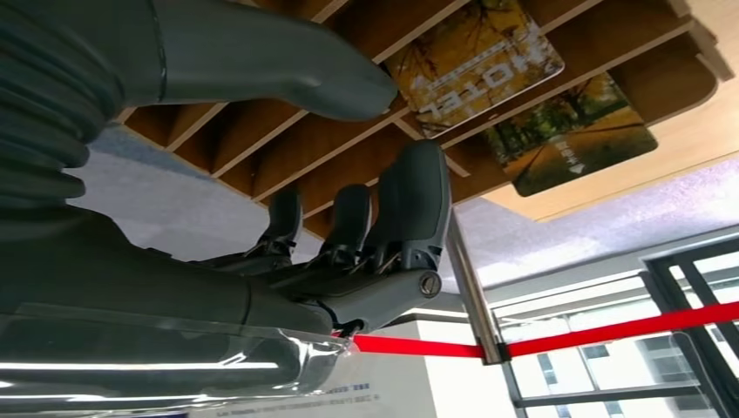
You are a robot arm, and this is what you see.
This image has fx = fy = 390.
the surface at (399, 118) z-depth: 17.5 cm.
